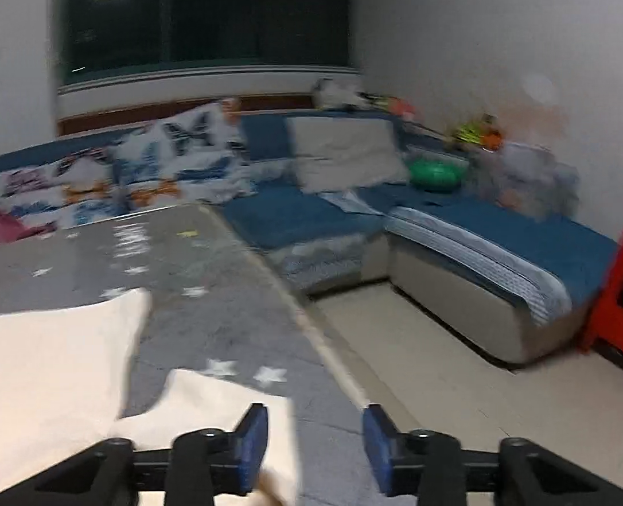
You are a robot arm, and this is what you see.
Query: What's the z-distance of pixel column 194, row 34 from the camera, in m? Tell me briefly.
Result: Depth: 2.46 m.
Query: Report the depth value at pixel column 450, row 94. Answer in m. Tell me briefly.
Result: 2.21 m.
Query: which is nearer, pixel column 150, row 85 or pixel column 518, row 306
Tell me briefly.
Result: Pixel column 518, row 306, I think.
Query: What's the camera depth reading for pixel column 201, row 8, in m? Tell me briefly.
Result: Roughly 2.40 m from the viewpoint.
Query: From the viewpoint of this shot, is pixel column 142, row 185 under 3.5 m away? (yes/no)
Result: yes
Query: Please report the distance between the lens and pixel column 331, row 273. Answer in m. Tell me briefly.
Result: Somewhere near 1.63 m.
